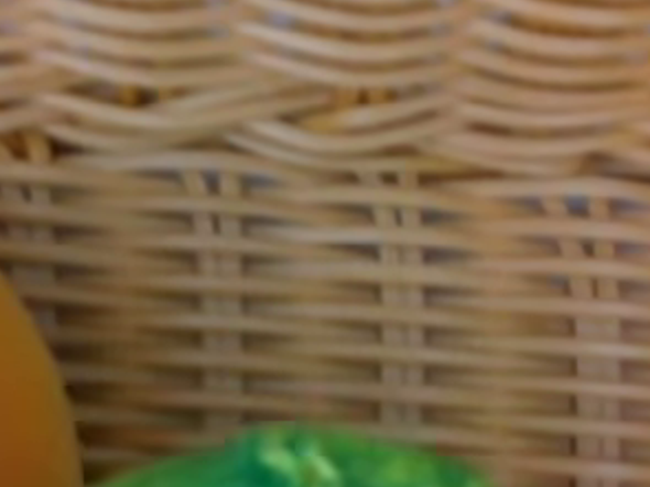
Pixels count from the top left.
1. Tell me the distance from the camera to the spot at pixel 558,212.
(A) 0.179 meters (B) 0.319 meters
A
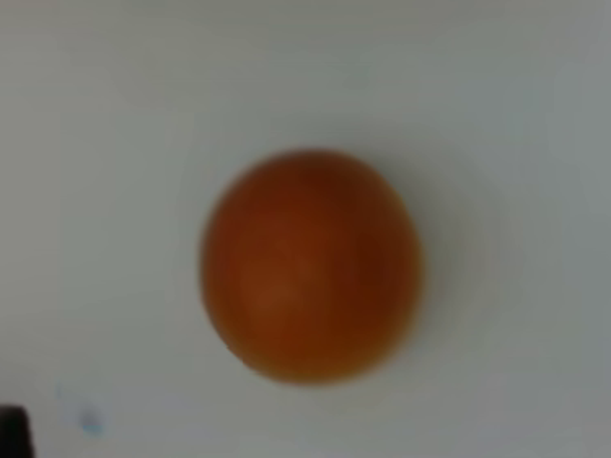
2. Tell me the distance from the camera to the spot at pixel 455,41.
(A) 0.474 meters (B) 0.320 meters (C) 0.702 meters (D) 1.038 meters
B
